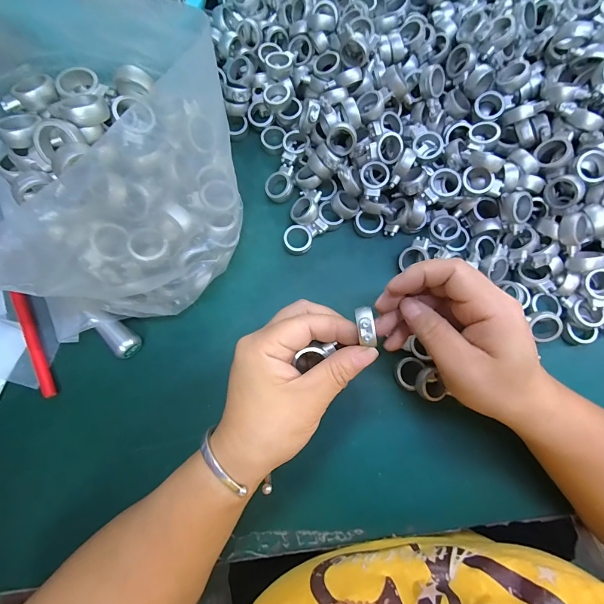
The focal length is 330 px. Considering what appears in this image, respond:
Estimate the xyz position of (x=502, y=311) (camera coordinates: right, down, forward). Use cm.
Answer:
(11.3, 0.6, 18.7)

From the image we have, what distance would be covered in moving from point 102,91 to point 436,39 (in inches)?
11.63

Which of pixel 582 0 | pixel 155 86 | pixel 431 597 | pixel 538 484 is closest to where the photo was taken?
pixel 431 597

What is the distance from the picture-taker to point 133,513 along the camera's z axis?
0.695ft

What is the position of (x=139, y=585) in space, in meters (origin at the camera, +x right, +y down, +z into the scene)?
(-0.093, 0.161, 0.189)

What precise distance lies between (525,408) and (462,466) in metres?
0.097

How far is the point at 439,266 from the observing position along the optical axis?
199 millimetres

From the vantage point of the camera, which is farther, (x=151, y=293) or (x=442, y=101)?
(x=442, y=101)

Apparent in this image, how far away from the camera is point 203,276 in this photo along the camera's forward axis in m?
0.261

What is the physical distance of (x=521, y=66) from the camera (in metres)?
0.287

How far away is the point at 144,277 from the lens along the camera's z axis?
23.2 centimetres

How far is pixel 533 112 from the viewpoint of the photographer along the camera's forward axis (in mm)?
280

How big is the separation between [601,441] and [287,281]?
0.239 metres

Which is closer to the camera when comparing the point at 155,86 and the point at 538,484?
the point at 155,86

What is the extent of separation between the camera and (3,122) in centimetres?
19.9

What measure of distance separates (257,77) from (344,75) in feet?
0.279

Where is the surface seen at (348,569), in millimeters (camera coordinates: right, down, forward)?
(30, 171, 212)

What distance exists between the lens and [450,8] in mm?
327

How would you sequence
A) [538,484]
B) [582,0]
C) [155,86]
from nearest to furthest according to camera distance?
[155,86]
[538,484]
[582,0]

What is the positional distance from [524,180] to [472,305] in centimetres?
16.0

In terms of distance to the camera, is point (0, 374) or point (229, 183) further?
point (0, 374)

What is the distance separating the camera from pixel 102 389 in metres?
0.274

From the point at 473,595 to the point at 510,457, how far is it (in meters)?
0.102
